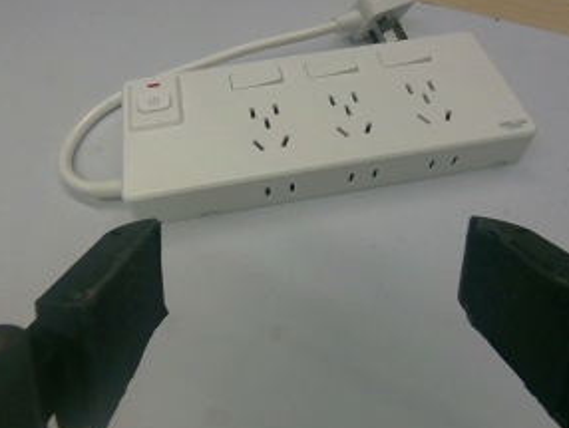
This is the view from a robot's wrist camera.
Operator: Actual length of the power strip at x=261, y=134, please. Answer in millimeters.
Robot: 210 mm
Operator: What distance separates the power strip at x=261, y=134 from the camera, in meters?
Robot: 0.226 m
